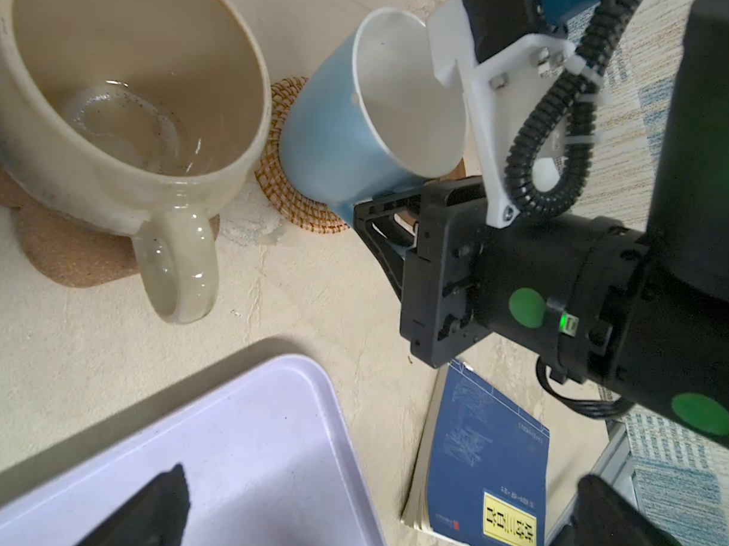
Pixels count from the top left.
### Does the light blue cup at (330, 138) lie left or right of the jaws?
Left.

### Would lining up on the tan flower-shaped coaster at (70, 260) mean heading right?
No.

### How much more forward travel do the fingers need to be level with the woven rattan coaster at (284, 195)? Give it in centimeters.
Approx. 20 centimeters.

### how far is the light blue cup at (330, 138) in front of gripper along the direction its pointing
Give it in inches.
Approx. 6 inches.

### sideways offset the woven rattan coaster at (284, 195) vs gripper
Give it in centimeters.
Left 6 centimeters.

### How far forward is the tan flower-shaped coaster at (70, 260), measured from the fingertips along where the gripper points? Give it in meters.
Approx. 0.11 meters.

